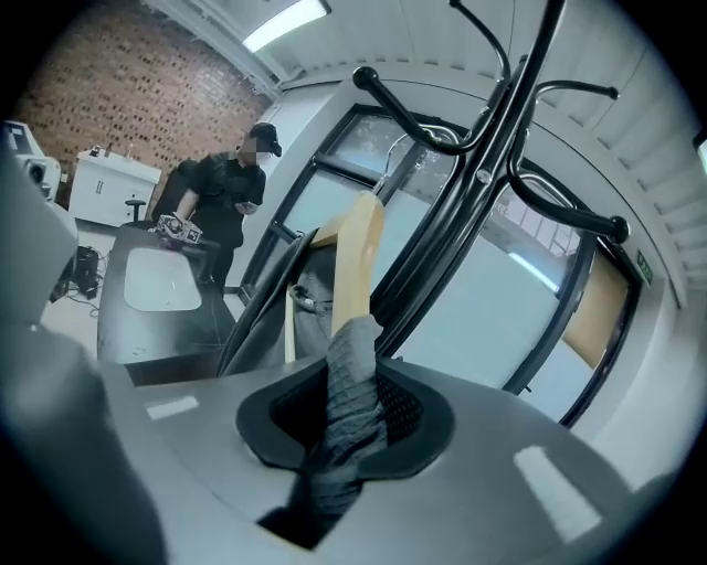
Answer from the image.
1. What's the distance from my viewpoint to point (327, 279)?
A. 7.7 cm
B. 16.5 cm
B.
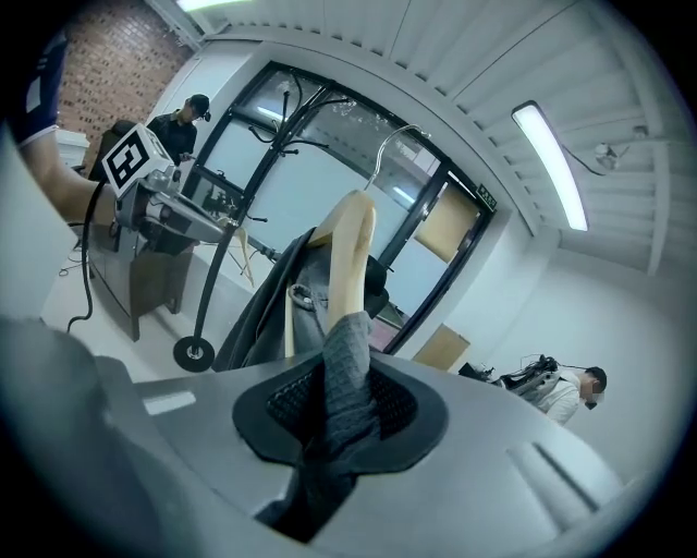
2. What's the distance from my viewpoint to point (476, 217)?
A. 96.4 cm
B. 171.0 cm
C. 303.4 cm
B.
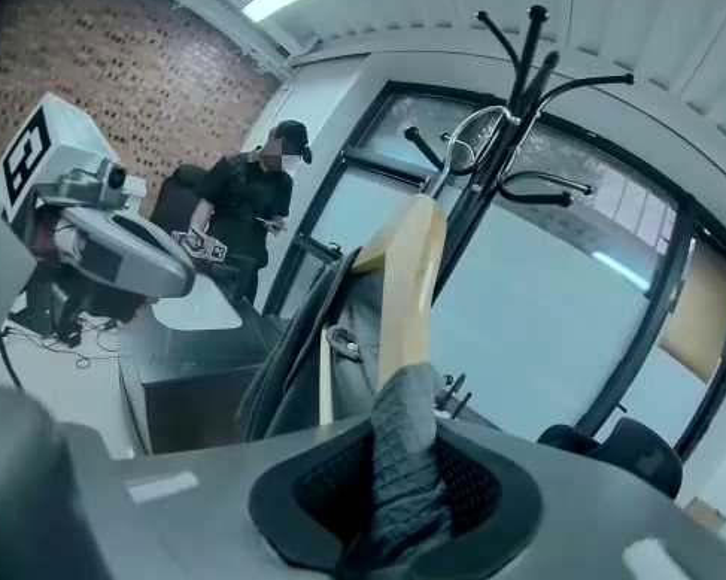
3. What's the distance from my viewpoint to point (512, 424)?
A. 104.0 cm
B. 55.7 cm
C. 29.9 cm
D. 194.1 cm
A.
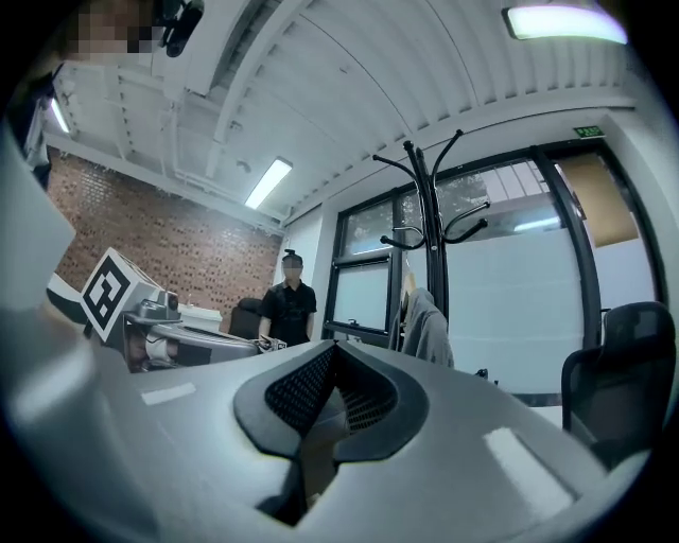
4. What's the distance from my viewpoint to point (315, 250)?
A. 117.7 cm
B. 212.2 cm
B.
